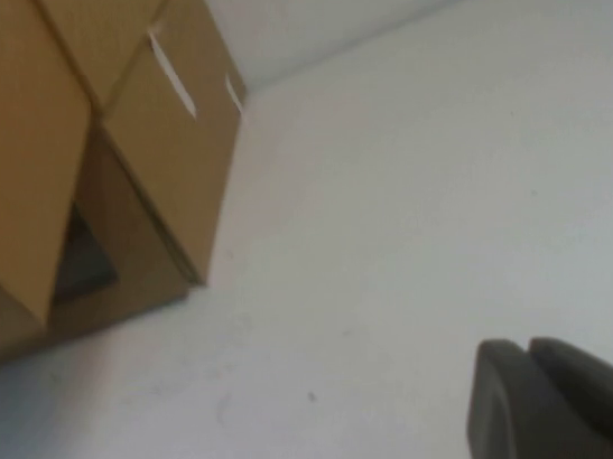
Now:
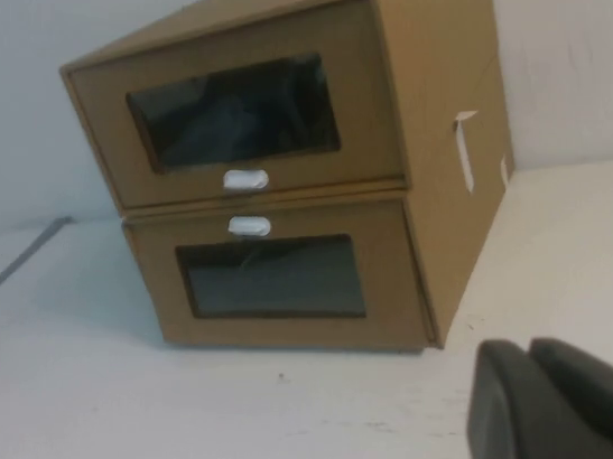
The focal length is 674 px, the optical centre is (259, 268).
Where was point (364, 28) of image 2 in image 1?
out of view
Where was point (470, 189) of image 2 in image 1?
[193, 115]
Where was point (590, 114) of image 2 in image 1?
[294, 17]
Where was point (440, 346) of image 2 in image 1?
[203, 284]
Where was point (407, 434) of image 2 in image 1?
[186, 387]
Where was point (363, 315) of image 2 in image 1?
[117, 279]
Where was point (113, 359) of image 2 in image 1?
out of view
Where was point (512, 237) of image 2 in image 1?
[255, 156]
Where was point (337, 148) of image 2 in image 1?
hidden
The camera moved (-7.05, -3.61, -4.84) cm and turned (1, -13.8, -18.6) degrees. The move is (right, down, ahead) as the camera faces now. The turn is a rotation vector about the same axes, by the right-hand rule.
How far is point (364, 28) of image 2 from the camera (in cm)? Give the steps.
Match in image 1: out of view, so can't triangulate
Depth by eye ≈ 44.5 cm
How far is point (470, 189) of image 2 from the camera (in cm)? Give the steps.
Match in image 1: (193, 115)
Lens distortion: small
With the camera's turn undone = (193, 115) rotated by (-1, 13.8, 18.6) degrees = (405, 138)
Shift in x = 405 − 470 = -65 px
Pixels from centre = 405 − 259 = 146 px
Depth = (focal length × move right − pixels from centre × move ahead) ÷ shift = (674 × (-7.05) − 146 × (-4.84)) ÷ (-65) = (-4751.7 − (-706.64)) ÷ (-65) = -4045.06 ÷ (-65) = 62.2 cm
